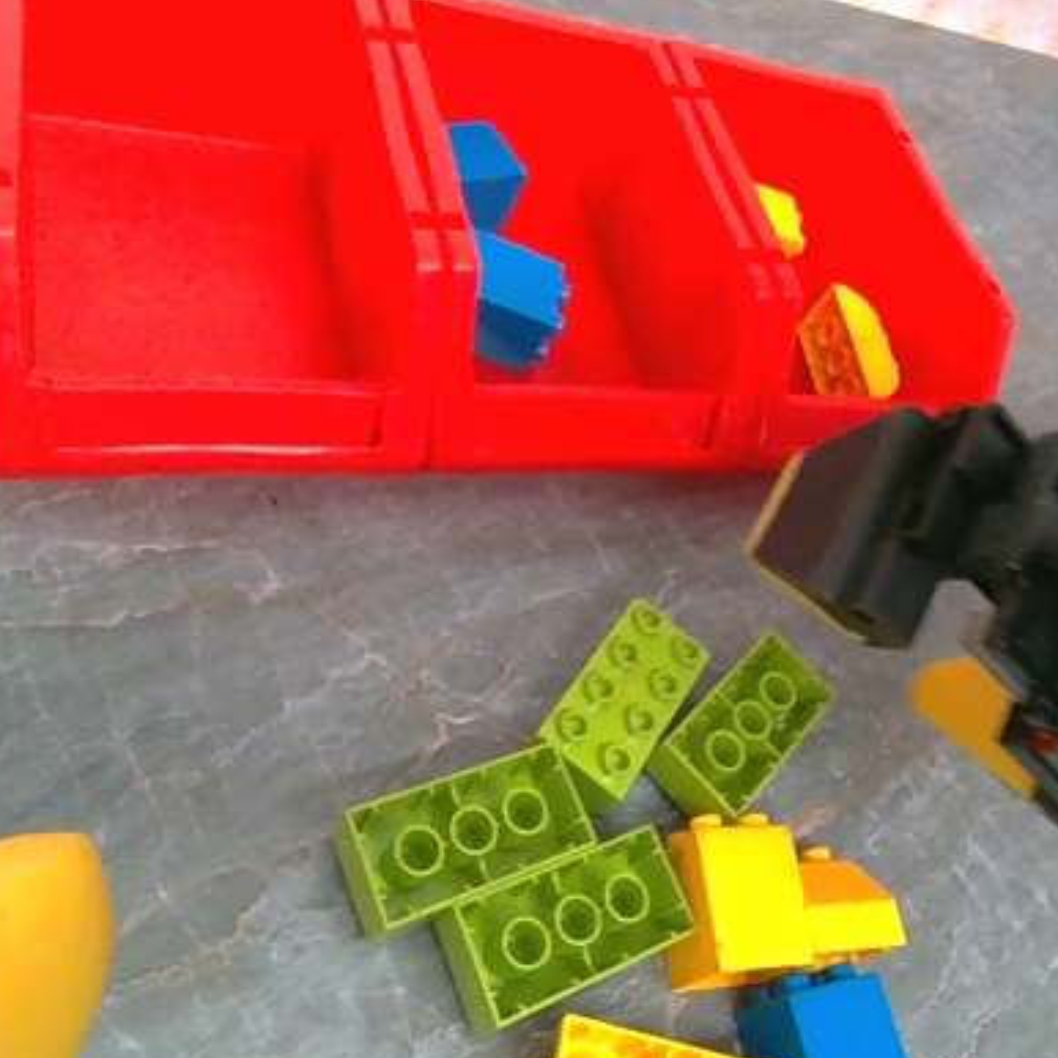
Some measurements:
When the big blue brick seen at (491, 174) and the green lego seen at (607, 722) are compared by camera distance, the farther is the big blue brick.
The vector from the green lego seen at (607, 722) to the three-bin red tray seen at (228, 256) has a length of 8.4in.
The green lego seen at (607, 722) measures 1.2in across.
The z-distance from the camera to the three-bin red tray seen at (228, 256) is 15.2in.
